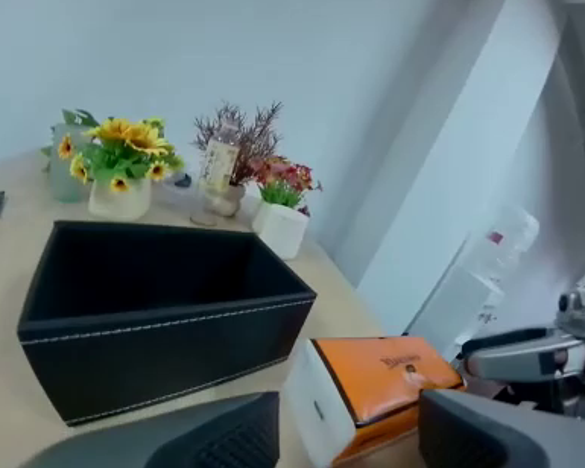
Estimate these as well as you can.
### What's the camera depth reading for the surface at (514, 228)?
91.5 cm

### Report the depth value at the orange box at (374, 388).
13.1 cm

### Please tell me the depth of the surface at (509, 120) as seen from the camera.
76.9 cm

